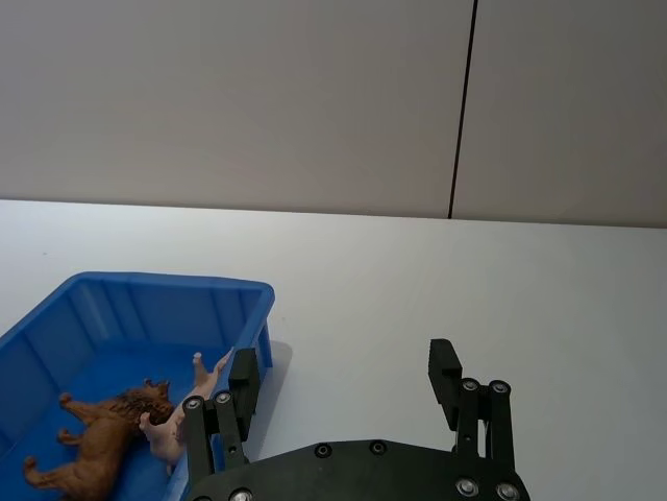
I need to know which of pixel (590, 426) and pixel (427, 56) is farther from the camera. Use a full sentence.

When pixel (590, 426) and pixel (427, 56) are compared by camera distance, the farther is pixel (427, 56).

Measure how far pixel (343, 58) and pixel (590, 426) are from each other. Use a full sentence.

Going straight from pixel (343, 58) to pixel (590, 426) covers 0.423 metres.

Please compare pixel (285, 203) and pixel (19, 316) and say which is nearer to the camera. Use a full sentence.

Between pixel (19, 316) and pixel (285, 203), the nearer to the camera turns out to be pixel (19, 316).

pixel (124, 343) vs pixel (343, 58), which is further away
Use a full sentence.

For pixel (124, 343) versus pixel (343, 58), the deeper object is pixel (343, 58).

